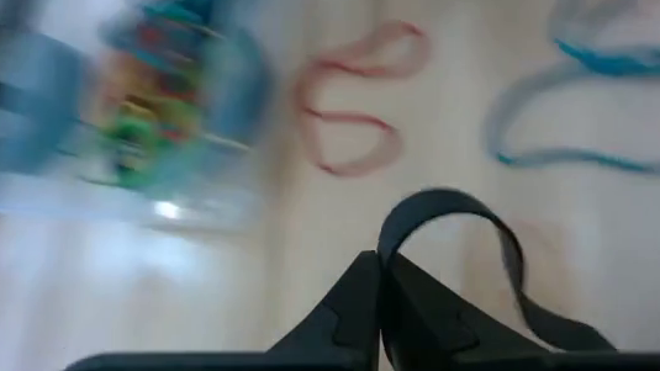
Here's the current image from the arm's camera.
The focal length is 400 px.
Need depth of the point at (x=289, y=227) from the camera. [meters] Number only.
0.222
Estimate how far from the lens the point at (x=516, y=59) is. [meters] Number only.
0.188
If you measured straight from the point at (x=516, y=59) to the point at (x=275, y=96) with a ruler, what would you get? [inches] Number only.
5.4
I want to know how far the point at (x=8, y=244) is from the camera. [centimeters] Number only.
34.8
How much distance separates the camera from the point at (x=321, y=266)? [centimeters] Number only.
20.7
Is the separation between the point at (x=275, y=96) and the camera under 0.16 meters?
no
